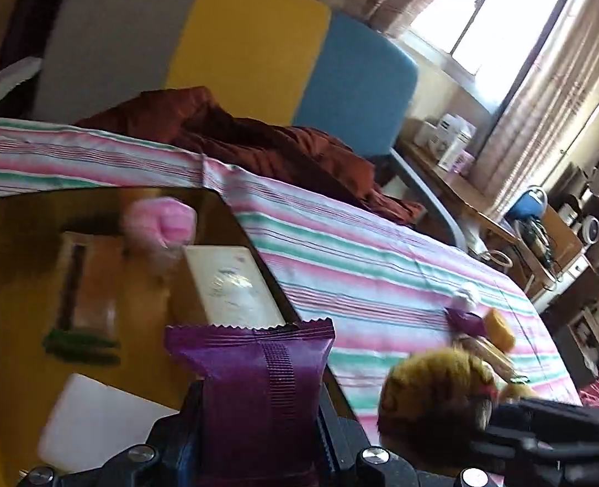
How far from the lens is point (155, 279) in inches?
10.22

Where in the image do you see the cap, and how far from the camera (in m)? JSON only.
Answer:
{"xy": [434, 400], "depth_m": 0.124}

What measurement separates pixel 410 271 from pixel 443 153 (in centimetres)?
103.4

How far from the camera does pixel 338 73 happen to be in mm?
951

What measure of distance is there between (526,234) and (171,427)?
2122 millimetres

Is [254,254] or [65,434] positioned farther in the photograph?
[254,254]

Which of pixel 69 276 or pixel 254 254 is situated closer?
pixel 69 276

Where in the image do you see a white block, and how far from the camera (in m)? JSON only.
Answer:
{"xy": [97, 421], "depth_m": 0.138}

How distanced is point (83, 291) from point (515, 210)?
7.305 ft

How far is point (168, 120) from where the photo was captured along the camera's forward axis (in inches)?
20.43

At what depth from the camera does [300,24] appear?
84.7 cm

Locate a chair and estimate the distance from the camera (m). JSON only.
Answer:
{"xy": [235, 35], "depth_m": 0.806}

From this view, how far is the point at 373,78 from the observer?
0.996 meters

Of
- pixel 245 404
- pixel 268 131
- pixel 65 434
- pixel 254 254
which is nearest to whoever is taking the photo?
pixel 245 404

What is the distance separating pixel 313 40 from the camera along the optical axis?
88.1 cm

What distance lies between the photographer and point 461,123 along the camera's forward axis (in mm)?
1257

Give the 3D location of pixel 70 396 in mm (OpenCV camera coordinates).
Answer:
(-125, 80, 140)

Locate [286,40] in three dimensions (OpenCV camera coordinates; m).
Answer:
(-0.016, -0.593, 0.858)

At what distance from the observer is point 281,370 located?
93 mm

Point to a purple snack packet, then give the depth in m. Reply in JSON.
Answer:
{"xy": [258, 400], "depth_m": 0.088}

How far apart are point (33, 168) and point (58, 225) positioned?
139 mm
